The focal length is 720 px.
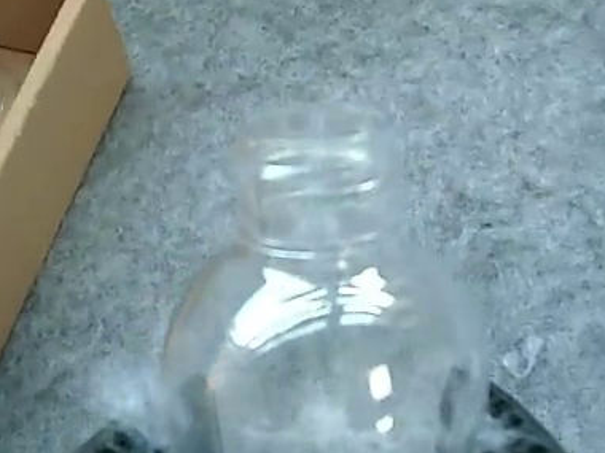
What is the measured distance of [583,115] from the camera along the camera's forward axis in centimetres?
21.1

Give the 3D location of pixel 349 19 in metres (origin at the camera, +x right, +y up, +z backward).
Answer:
(0.014, 0.064, -0.234)

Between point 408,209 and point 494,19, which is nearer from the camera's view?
point 408,209

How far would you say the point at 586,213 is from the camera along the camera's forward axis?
197 millimetres

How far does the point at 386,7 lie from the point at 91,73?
0.094 metres

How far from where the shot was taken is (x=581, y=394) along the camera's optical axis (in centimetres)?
17.6

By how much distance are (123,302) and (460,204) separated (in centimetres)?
9.7

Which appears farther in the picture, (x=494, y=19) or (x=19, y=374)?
(x=494, y=19)

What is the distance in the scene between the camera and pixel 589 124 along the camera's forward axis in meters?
0.209

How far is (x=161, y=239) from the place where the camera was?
204mm

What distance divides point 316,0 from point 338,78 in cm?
3.2

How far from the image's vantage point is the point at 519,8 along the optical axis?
0.752 ft

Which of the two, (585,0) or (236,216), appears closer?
(236,216)

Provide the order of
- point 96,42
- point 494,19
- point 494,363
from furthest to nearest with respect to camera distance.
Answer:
point 494,19, point 96,42, point 494,363

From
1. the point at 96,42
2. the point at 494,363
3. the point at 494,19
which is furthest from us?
the point at 494,19

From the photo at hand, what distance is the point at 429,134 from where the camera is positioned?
212 mm

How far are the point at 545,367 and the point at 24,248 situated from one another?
13.8cm

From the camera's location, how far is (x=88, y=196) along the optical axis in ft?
0.697

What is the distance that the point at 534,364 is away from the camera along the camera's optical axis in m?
0.180

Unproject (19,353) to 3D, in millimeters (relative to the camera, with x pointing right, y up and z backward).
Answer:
(-78, -35, -192)

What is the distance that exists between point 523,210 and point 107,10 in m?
0.127

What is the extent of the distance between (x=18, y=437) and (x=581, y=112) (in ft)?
0.583

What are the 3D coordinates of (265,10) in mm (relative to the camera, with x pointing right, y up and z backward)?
(-12, 70, -239)
